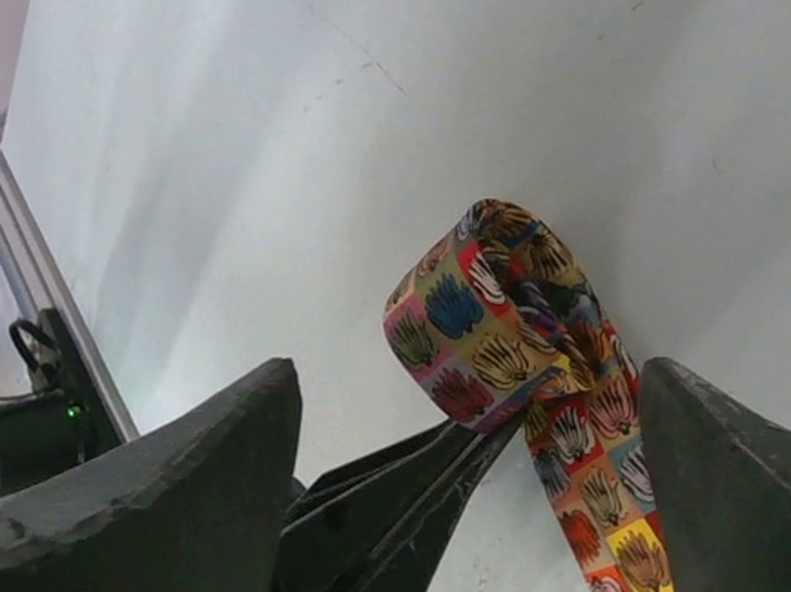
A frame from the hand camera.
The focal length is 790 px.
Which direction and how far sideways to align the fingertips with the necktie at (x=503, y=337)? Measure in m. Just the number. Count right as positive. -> 0.011
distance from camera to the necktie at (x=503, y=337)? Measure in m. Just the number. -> 0.235
